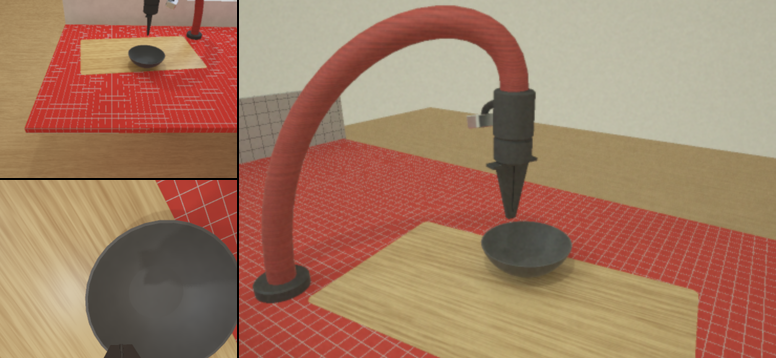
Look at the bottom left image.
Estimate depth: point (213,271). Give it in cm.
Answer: 24.7 cm.
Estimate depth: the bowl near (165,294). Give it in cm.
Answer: 27.5 cm.
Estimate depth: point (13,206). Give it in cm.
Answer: 26.5 cm.
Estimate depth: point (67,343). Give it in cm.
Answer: 28.8 cm.
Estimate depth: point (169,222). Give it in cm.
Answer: 21.4 cm.
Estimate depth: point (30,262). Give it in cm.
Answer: 27.3 cm.
